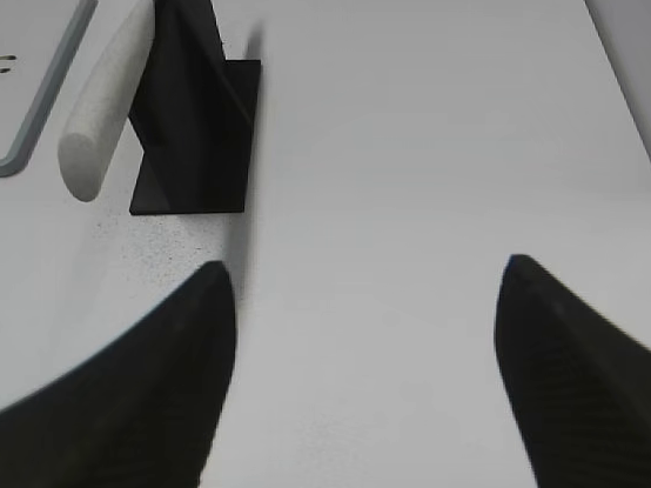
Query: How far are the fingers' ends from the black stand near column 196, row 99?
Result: about 31.1 cm
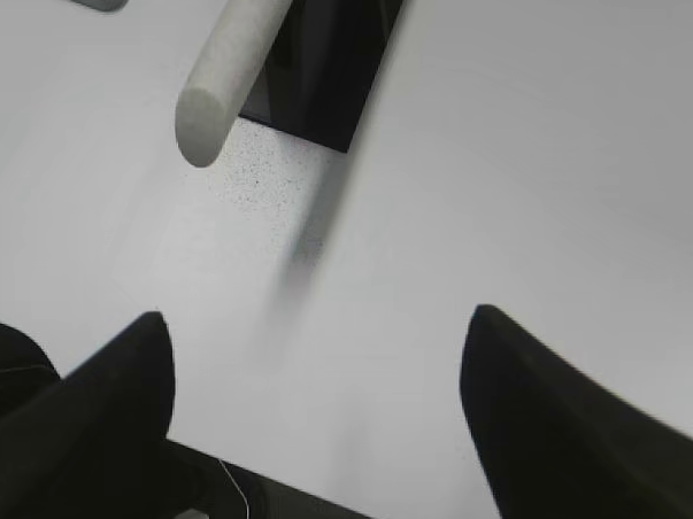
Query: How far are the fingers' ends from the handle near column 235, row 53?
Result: about 11.5 cm
